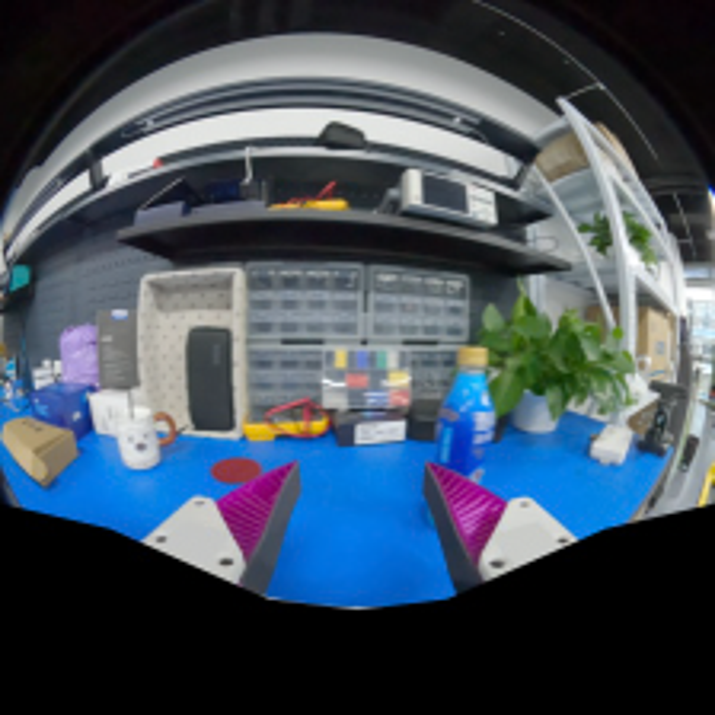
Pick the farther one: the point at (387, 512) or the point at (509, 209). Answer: the point at (509, 209)
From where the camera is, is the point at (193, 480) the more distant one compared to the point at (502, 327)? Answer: no
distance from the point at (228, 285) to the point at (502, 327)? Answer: 61.6 cm
